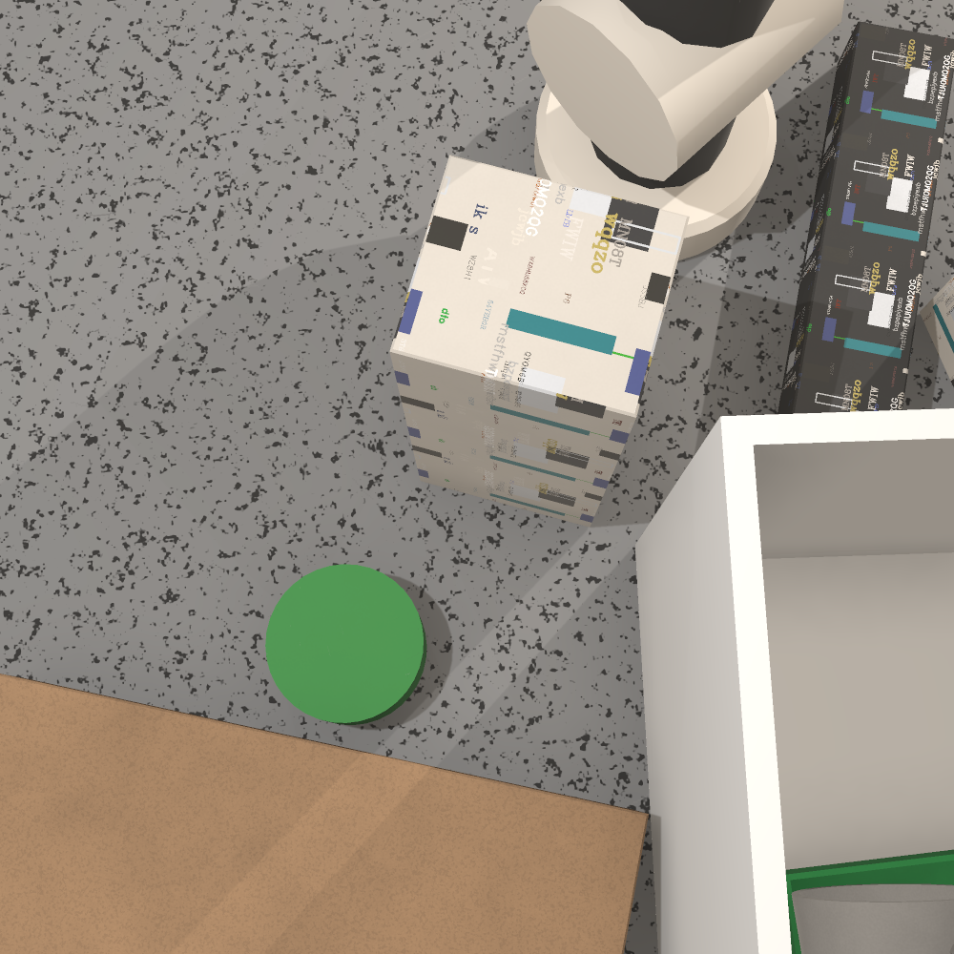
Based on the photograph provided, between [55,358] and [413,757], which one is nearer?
[413,757]

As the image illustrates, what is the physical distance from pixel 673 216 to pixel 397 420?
0.699 feet

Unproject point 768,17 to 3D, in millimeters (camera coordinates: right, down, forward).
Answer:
(101, -160, 479)

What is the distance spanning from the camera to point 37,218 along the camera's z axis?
24.35 inches

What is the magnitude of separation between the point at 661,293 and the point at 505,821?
8.53 inches

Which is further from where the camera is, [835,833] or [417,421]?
[835,833]

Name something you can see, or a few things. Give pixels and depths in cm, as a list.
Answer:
- box [530,336]: 40.7 cm

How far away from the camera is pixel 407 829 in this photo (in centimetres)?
51.5

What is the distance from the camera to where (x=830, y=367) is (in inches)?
22.12

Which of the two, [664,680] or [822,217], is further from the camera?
[822,217]

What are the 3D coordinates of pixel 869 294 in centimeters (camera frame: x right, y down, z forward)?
(16.2, -7.5, 56.8)

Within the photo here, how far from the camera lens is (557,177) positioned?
0.585 metres

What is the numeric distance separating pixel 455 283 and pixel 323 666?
19.8 cm

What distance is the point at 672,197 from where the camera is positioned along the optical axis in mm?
581

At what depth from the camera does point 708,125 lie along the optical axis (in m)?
0.490

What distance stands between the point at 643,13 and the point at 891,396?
0.193m

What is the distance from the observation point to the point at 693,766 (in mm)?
441

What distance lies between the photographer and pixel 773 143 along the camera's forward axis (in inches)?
23.16
